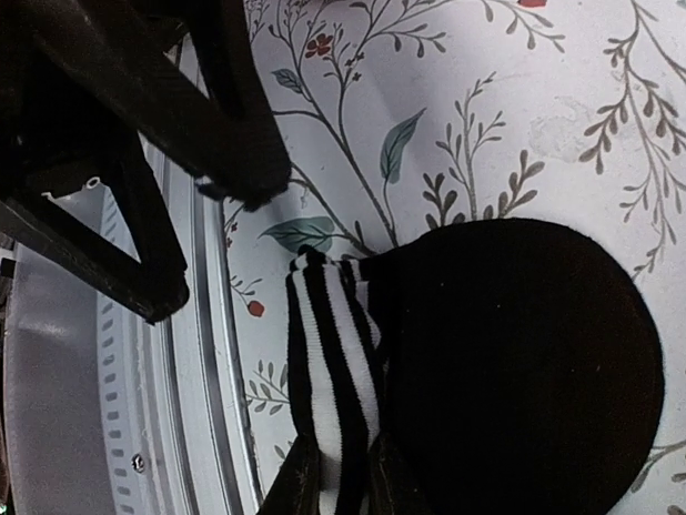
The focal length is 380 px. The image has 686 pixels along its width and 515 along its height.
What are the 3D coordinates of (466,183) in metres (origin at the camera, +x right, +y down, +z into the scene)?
(0.036, -0.022, 0.106)

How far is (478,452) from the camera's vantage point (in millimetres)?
84

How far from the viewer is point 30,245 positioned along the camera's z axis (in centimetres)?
7.8

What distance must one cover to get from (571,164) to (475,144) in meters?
0.030

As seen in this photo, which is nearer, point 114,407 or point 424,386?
point 424,386

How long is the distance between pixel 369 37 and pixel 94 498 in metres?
0.309

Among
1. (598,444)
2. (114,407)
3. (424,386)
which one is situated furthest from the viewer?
(114,407)

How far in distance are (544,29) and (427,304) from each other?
10.2 centimetres

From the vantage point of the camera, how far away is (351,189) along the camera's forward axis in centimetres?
12.8

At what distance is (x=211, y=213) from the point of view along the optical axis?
0.166 m

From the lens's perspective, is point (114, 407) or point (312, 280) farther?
point (114, 407)

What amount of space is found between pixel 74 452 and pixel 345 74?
297 millimetres

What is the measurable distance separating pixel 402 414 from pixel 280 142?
0.251 ft

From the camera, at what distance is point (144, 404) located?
0.529ft

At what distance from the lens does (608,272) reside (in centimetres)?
7.8

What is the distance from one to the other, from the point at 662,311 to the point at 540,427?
4.3 cm

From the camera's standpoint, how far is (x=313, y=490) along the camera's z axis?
6.6 cm

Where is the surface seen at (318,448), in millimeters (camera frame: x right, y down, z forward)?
(-6, 45, 81)

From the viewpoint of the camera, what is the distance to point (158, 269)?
94 mm

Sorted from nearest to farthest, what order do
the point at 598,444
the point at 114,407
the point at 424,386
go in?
1. the point at 598,444
2. the point at 424,386
3. the point at 114,407

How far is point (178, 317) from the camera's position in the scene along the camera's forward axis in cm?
16.3

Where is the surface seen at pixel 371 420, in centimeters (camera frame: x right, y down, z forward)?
(0.7, 3.9, 8.5)

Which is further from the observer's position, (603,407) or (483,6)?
(483,6)
